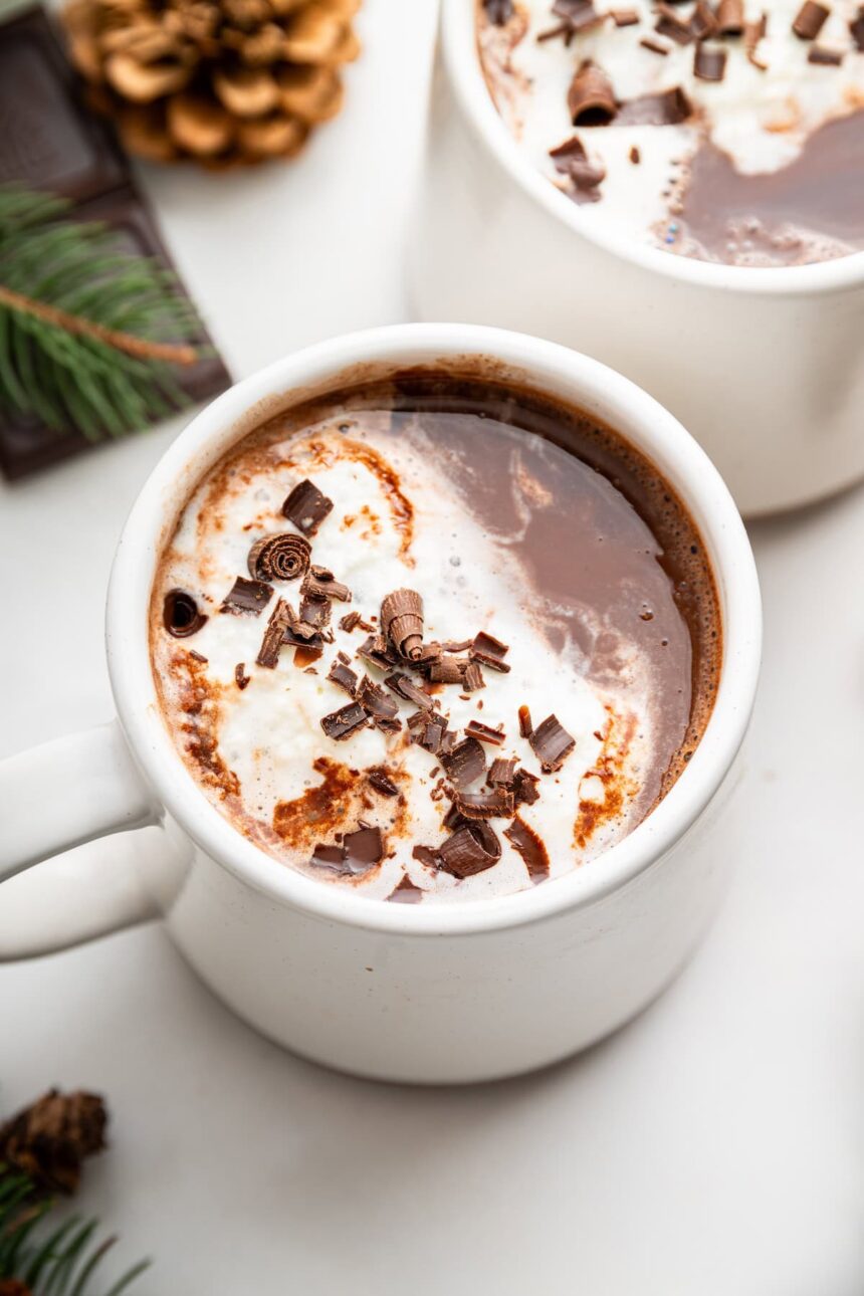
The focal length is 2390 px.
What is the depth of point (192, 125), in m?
0.404
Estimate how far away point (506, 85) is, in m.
0.367
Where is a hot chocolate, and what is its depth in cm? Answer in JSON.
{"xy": [434, 638], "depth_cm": 33.2}
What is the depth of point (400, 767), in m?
0.324
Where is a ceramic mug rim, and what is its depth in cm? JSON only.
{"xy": [542, 376], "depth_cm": 34.0}
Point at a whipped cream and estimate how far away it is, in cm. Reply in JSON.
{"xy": [459, 604], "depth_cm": 33.7}
